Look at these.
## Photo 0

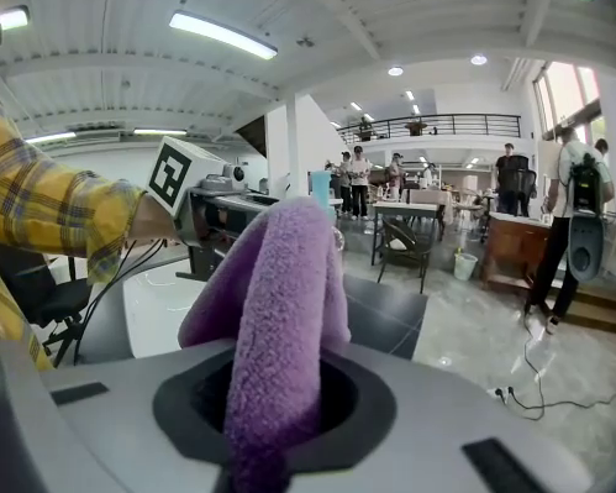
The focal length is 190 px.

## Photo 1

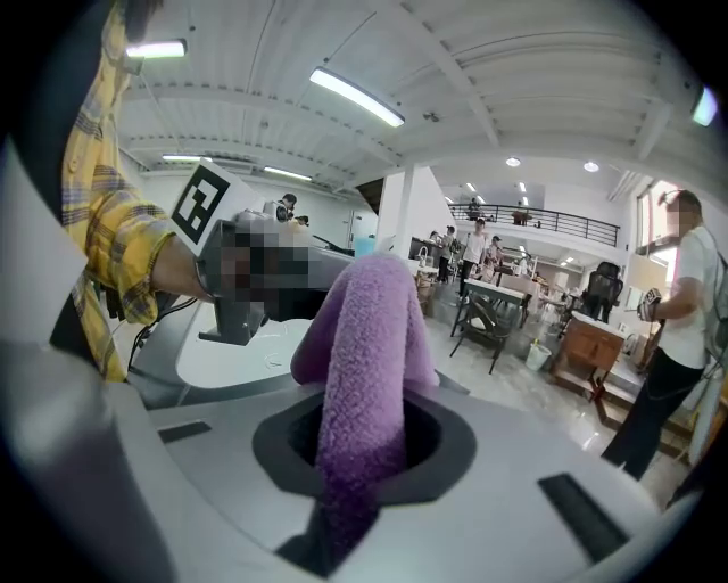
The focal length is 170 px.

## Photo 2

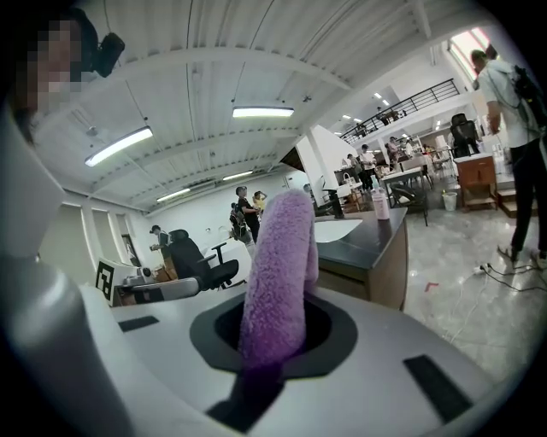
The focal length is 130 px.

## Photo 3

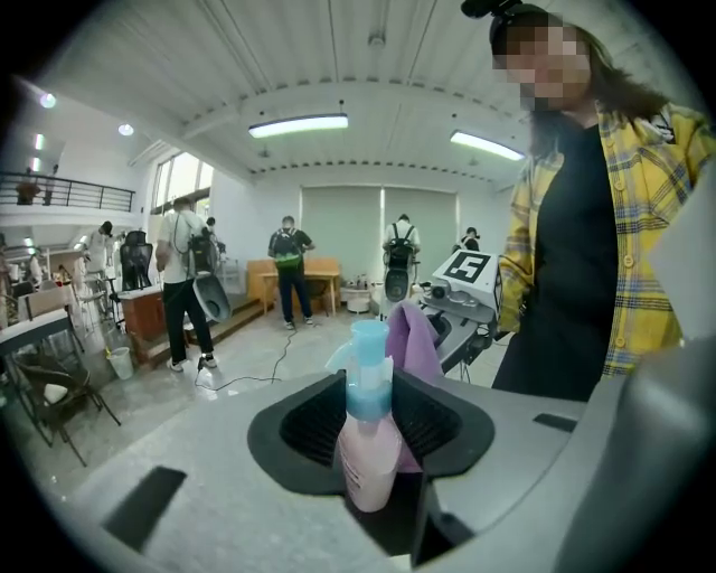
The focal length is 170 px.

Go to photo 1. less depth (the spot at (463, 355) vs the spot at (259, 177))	the spot at (463, 355)
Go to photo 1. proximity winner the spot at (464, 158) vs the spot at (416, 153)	the spot at (464, 158)
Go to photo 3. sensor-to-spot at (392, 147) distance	2.35 meters
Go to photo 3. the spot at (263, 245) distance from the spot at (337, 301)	2.03 meters
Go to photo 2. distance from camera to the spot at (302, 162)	4.20 meters
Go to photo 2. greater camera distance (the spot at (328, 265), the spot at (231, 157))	the spot at (231, 157)
